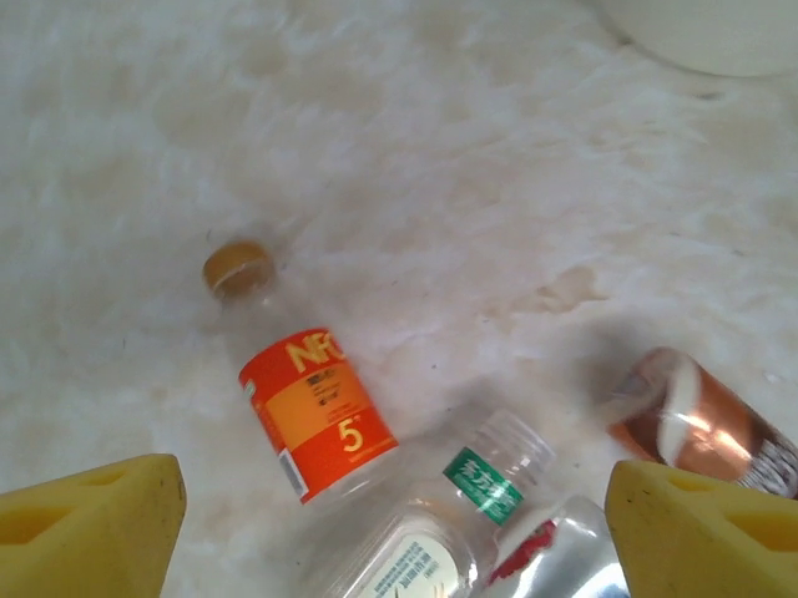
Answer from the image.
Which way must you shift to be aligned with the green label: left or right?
right
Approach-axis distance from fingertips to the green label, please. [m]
0.114
